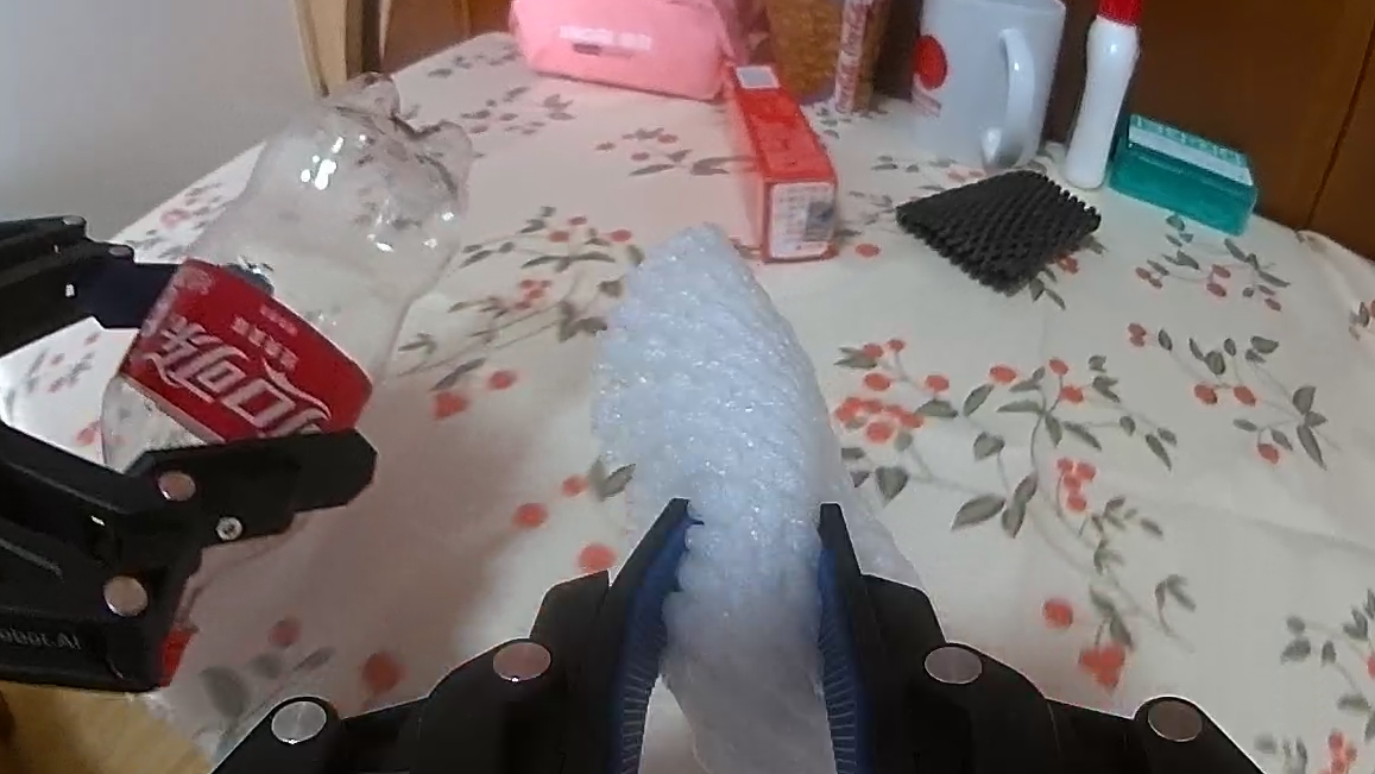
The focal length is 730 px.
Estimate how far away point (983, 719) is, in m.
0.067
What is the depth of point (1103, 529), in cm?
20.8
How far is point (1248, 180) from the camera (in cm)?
33.5
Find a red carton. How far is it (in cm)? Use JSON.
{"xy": [789, 177], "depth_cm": 28.6}
